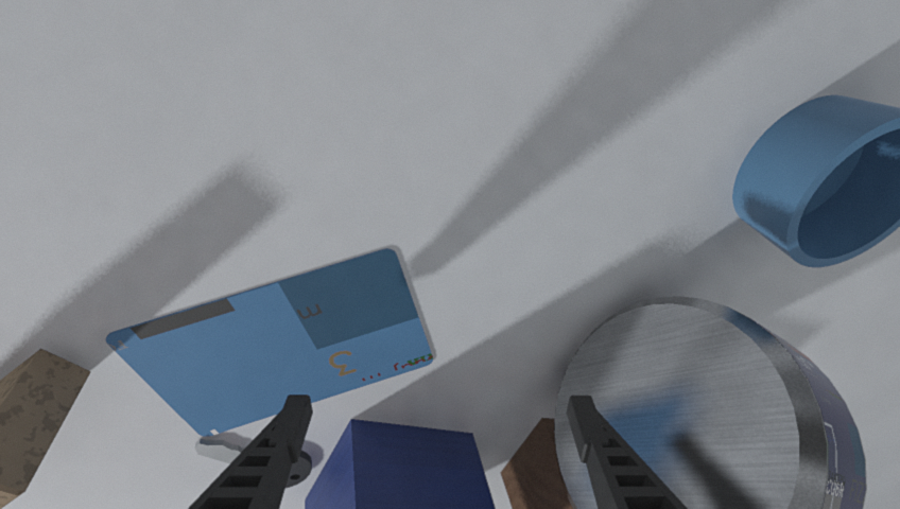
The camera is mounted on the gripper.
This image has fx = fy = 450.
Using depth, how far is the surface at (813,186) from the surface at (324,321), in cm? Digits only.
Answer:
14.6
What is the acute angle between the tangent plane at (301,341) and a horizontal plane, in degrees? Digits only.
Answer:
0
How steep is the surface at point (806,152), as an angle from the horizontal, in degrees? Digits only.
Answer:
87
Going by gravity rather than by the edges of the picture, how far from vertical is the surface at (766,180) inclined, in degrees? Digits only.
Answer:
4
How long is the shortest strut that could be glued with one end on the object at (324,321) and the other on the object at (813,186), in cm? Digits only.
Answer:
11.2
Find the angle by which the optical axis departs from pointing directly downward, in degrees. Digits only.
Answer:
37
